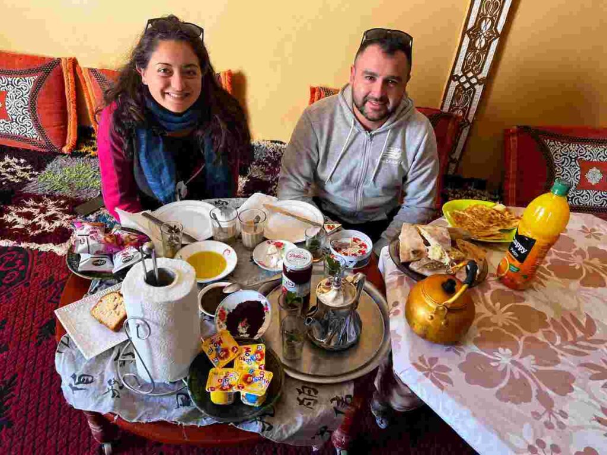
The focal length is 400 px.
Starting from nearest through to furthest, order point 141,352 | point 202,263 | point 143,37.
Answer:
1. point 141,352
2. point 202,263
3. point 143,37

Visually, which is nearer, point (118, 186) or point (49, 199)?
point (118, 186)

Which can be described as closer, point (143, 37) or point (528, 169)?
point (143, 37)

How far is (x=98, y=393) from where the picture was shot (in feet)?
2.77

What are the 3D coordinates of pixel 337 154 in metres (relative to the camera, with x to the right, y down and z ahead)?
(0.14, -0.31, 1.68)

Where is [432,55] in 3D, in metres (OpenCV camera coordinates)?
(0.71, -0.94, 2.19)

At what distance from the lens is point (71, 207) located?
2.28 metres

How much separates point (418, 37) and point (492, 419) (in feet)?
6.50

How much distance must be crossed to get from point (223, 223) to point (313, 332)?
465 millimetres

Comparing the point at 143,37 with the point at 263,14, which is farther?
the point at 263,14

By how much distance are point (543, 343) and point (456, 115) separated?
163cm

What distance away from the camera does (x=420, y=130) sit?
1.61 metres

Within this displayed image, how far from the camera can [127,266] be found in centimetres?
106

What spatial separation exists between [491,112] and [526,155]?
321 millimetres

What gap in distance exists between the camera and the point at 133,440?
137 cm

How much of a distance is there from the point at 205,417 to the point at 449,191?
6.92 ft

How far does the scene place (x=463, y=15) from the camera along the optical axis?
2.05 m

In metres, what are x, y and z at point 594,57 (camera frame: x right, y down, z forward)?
(1.50, -0.88, 2.06)

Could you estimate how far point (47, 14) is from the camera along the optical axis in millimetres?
2447

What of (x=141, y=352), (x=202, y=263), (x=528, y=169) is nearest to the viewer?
(x=141, y=352)

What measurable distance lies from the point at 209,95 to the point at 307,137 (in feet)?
1.42

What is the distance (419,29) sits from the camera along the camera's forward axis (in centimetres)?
212

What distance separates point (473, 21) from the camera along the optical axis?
6.71ft
